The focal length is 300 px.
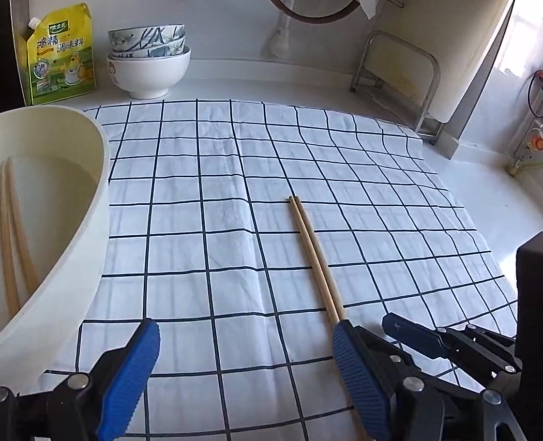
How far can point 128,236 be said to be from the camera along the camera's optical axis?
0.224m

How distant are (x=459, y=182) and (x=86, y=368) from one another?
1.811ft

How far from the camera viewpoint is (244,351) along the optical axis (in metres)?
0.177

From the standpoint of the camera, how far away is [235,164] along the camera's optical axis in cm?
31.9

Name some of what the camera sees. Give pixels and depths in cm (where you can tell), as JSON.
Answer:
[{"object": "gas valve", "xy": [537, 145]}, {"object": "checked cloth", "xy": [247, 192], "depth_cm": 29.1}, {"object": "metal rack", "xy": [401, 77], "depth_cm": 48.6}, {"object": "cream basin", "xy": [72, 261], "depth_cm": 11.7}, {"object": "yellow seasoning pouch", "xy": [62, 52], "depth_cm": 35.4}]

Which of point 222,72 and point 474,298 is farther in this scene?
point 222,72

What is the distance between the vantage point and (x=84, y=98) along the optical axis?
1.328ft

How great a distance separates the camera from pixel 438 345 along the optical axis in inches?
6.40

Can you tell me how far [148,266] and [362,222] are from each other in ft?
0.687

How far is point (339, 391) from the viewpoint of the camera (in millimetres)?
169

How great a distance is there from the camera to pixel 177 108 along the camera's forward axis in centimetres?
37.1

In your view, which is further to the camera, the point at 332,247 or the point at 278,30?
the point at 278,30

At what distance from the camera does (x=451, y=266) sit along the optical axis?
28.0cm

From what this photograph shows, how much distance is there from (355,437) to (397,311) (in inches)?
4.40

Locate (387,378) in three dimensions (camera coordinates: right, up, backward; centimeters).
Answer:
(3.6, -4.6, -7.4)

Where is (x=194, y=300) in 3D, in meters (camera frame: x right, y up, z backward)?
(-0.053, -0.056, -0.197)

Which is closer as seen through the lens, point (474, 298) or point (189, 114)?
point (474, 298)

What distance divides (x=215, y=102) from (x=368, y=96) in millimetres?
359
